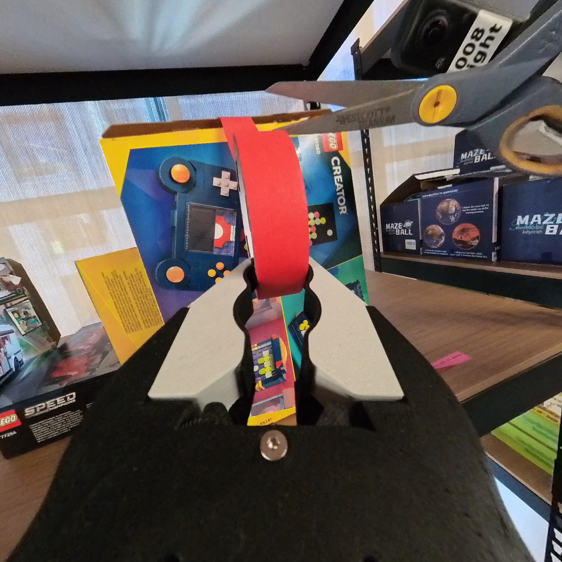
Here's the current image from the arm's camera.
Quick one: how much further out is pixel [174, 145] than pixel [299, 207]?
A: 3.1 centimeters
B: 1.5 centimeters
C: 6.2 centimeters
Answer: C
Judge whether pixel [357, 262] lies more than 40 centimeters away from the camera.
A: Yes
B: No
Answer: B
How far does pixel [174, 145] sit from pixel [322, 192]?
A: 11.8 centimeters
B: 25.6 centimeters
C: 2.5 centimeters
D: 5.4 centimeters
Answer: A
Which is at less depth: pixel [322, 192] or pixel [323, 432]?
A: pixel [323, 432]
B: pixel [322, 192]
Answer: A
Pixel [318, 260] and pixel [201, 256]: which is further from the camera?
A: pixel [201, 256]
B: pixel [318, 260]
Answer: B
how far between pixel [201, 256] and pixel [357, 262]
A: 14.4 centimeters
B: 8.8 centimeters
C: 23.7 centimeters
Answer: A
